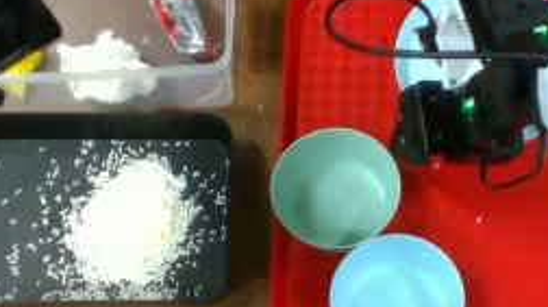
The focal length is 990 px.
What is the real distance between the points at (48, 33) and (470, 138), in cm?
34.0
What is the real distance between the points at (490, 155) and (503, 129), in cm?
5.8
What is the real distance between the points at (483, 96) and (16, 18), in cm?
35.1
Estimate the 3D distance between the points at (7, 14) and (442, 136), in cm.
35.2
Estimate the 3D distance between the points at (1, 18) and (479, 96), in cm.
35.8
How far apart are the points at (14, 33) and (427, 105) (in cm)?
33.3
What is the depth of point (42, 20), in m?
0.672
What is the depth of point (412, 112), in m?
0.843
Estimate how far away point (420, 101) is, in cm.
82.6
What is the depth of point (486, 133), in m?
0.807
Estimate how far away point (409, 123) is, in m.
0.846
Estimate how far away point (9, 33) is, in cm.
64.8
